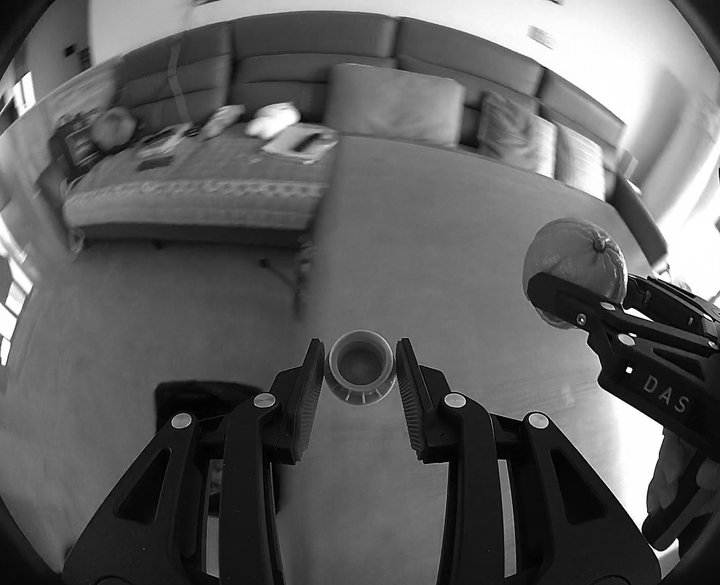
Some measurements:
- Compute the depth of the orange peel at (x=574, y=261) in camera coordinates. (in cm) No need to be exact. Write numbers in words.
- ten centimetres
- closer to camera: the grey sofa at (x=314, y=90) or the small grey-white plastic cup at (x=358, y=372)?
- the small grey-white plastic cup
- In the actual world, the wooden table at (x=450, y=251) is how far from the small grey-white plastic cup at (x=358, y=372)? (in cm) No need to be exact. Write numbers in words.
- twenty-two centimetres
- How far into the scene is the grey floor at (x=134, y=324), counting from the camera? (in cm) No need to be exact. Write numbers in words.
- eighty-five centimetres
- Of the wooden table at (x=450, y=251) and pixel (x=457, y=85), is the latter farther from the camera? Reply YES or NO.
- YES
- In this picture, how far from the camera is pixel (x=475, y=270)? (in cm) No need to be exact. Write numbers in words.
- twenty-nine centimetres
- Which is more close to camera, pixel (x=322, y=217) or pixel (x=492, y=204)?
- pixel (x=322, y=217)
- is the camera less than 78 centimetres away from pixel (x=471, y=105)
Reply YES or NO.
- NO
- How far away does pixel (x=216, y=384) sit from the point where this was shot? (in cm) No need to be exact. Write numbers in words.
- fifty-seven centimetres
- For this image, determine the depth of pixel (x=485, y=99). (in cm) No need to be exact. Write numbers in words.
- ninety-four centimetres
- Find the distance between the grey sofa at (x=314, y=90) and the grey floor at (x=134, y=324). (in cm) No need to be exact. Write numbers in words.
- one hundred twenty-two centimetres
